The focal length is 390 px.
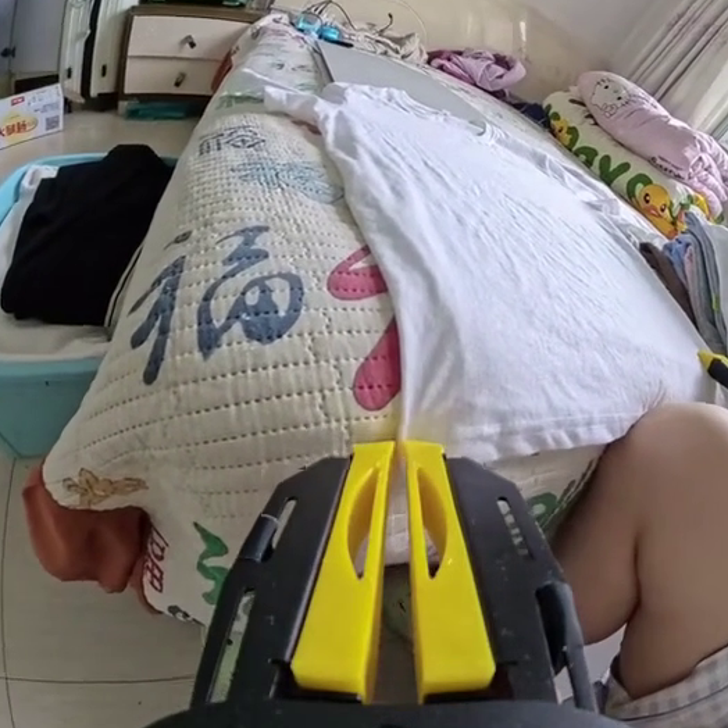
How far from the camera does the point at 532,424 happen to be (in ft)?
0.680

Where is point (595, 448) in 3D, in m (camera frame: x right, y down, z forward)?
(0.163, 0.054, 0.239)

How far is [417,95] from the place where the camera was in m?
0.780

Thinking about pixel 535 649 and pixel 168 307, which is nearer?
pixel 535 649

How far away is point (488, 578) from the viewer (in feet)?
0.221

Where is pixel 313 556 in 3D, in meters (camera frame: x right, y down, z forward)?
(-0.012, 0.040, 0.076)

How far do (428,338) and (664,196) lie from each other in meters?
1.550

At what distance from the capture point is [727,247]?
1.591 ft

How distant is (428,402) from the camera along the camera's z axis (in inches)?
7.44

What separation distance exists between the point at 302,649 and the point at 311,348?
0.139 metres

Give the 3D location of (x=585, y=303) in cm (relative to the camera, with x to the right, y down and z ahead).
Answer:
(19.0, -5.9, 30.6)

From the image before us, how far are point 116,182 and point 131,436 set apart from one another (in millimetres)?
578

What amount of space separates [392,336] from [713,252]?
26.62 inches

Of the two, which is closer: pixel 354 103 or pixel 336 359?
pixel 336 359

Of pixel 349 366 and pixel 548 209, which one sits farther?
pixel 548 209

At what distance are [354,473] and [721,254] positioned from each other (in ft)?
2.471

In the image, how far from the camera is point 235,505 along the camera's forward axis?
0.580ft

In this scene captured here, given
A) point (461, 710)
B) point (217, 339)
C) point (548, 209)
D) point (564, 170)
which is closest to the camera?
point (461, 710)

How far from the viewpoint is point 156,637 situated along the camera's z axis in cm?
41.9

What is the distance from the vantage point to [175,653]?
1.352ft

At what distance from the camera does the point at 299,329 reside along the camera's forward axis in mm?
185

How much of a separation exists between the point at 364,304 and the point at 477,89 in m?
2.045

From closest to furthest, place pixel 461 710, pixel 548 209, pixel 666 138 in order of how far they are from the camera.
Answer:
pixel 461 710 < pixel 548 209 < pixel 666 138
